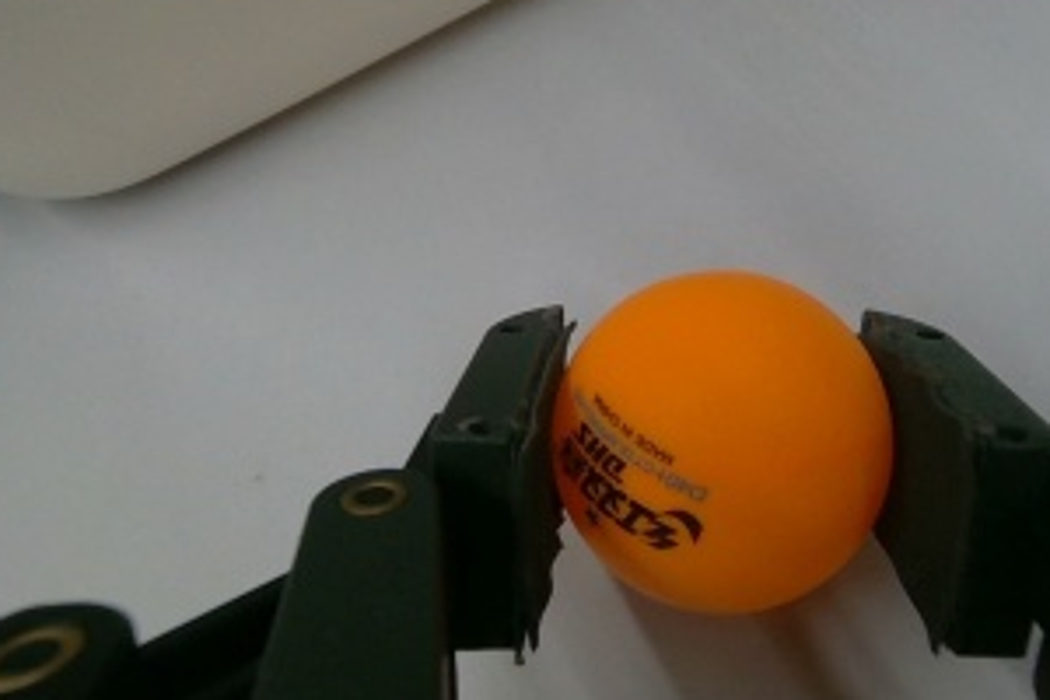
1. the orange ball at (722, 407) how wide
A) 3.2 cm
B) 1.9 cm
C) 1.2 cm
A) 3.2 cm
